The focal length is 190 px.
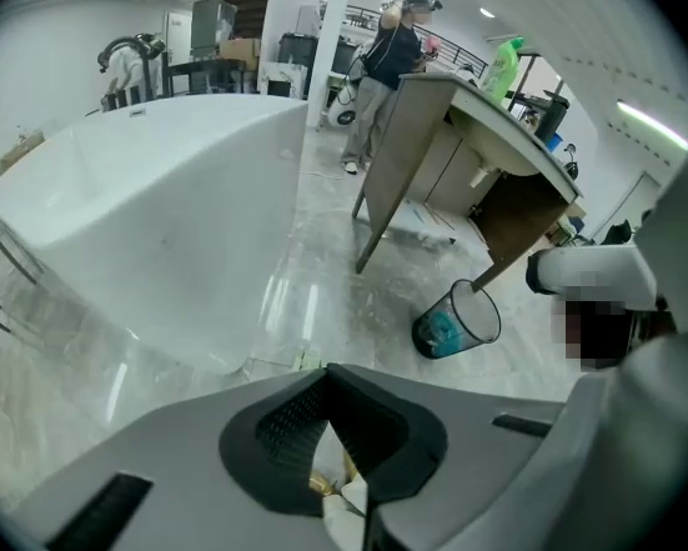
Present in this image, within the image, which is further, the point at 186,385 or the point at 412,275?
the point at 412,275

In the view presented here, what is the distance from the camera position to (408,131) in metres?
0.47

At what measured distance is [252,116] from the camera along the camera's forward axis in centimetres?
23.6

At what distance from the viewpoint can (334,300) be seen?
0.72 meters

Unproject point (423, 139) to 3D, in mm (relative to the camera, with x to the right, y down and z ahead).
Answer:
(207, -339, 396)

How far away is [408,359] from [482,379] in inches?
16.09

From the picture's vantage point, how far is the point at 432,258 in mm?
1064

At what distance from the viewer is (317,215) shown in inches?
39.33

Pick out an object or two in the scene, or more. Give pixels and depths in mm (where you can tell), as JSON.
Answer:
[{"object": "person", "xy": [385, 63]}, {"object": "tub", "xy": [166, 238], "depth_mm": 127}, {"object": "brush", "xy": [302, 356], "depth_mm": 524}]

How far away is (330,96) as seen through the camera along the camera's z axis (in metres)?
2.09

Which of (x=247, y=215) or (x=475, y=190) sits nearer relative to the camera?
(x=247, y=215)

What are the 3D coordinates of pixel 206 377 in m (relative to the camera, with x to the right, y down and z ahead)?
(-0.403, 0.312, 0.442)

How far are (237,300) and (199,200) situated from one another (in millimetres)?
254

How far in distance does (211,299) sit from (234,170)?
7.57 inches

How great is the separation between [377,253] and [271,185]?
2.156 ft

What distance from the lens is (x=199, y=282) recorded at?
0.666 feet

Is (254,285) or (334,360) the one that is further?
(334,360)

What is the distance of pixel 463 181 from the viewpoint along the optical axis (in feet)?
2.91
